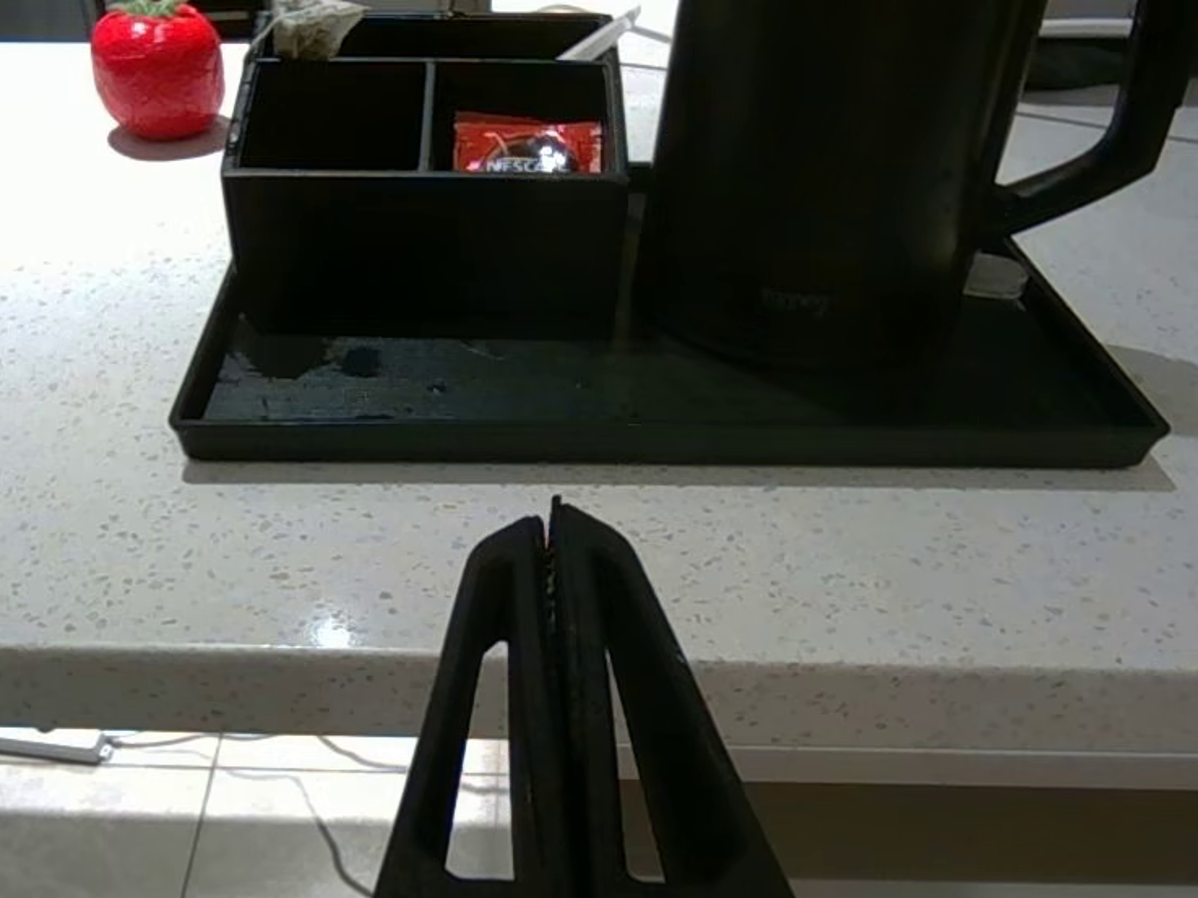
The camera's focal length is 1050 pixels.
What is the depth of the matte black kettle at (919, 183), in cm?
38.8
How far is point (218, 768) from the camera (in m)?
1.376
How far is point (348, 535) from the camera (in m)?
0.347
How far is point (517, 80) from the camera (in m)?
0.469
